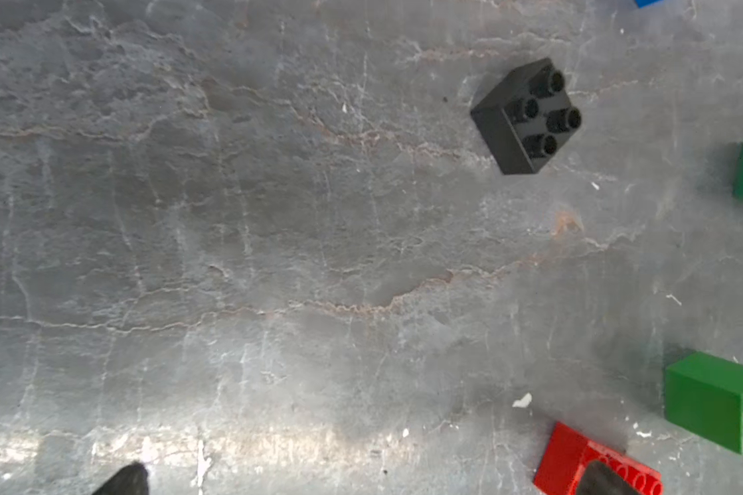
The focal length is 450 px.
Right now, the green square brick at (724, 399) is 234 millimetres from the gripper tips.
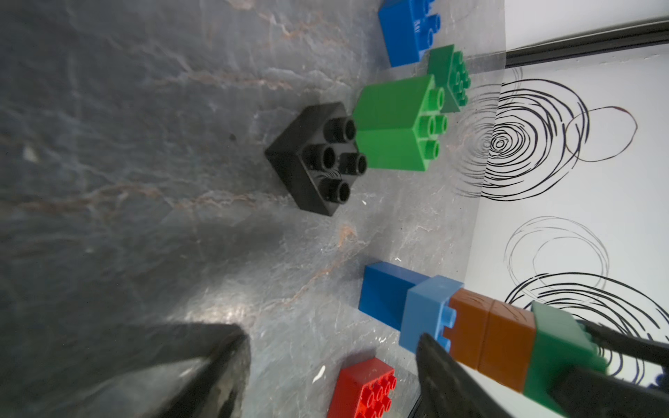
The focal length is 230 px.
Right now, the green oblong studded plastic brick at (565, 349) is 105 millimetres from the gripper tips.
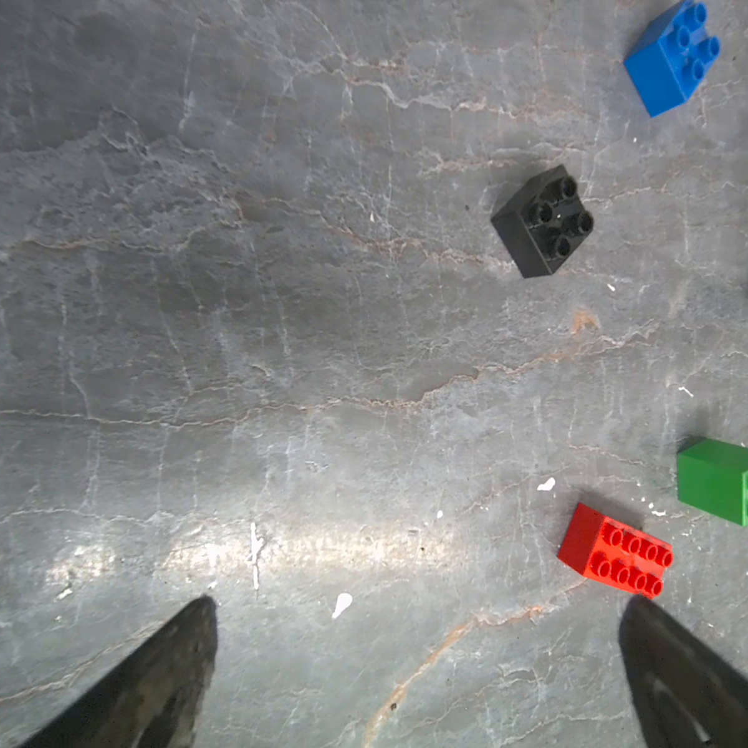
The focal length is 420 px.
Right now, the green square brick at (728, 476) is 231 millimetres from the gripper tips.
